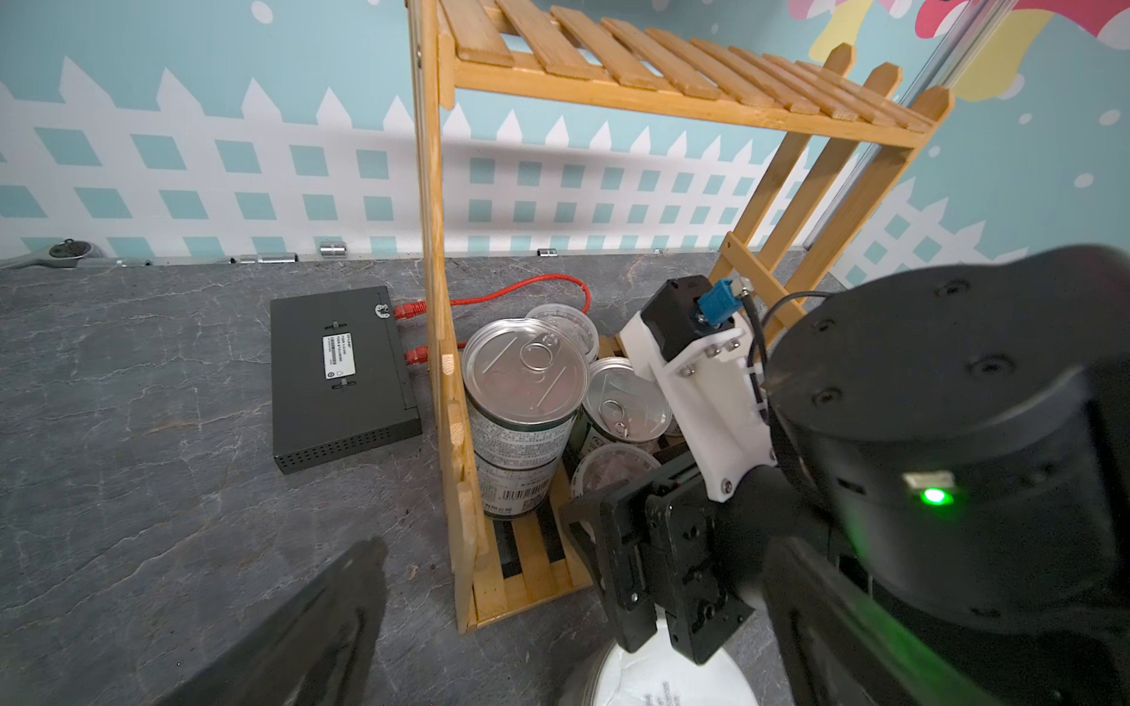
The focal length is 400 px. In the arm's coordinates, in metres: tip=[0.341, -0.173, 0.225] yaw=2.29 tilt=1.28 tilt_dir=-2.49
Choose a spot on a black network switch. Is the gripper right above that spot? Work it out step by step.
Black network switch: at (343, 372)
Spot straight below the gripper: (502, 694)
Offset right in the image ≈ -0.157 m
Offset up in the image ≈ 0.188 m
Image right, in the arm's axes = (cos(yaw), sin(yaw)) = (cos(2.29), sin(2.29)) = (-0.659, 0.752)
Image up, in the arm's axes = (-sin(yaw), cos(yaw)) = (-0.752, -0.659)
Move = offset right × image right + offset up × image up = -0.157 × (-0.659, 0.752) + 0.188 × (-0.752, -0.659) = (-0.038, -0.242) m
New position = tip + move = (0.341, -0.173) + (-0.038, -0.242) = (0.303, -0.415) m
Distance to move = √((-0.038)² + (-0.242)²) = 0.245 m
Lined up (within 0.02 m)? 0.245 ≥ 0.02, so no
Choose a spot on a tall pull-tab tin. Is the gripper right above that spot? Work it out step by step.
Tall pull-tab tin: at (525, 390)
Spot straight below the gripper: (502, 694)
Offset right in the image ≈ -0.010 m (measured parallel to the ground, though from here the point appears right of the landing spot)
Offset up in the image ≈ 0.105 m
Image right, in the arm's axes = (cos(yaw), sin(yaw)) = (cos(2.29), sin(2.29)) = (-0.659, 0.752)
Image up, in the arm's axes = (-sin(yaw), cos(yaw)) = (-0.752, -0.659)
Move = offset right × image right + offset up × image up = -0.010 × (-0.659, 0.752) + 0.105 × (-0.752, -0.659) = (-0.072, -0.077) m
New position = tip + move = (0.341, -0.173) + (-0.072, -0.077) = (0.269, -0.250) m
Distance to move = √((-0.072)² + (-0.077)²) = 0.105 m
Lined up (within 0.02 m)? 0.105 ≥ 0.02, so no
